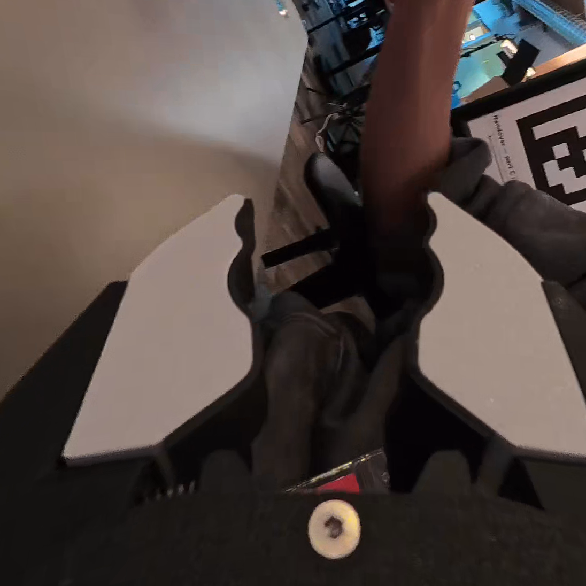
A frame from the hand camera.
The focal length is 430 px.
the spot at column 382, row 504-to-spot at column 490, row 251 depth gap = 41 millimetres
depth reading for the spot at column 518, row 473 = 62 millimetres
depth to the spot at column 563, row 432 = 62 millimetres
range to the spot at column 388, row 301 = 458 millimetres
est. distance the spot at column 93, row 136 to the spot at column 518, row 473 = 187 millimetres
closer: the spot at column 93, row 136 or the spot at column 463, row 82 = the spot at column 93, row 136
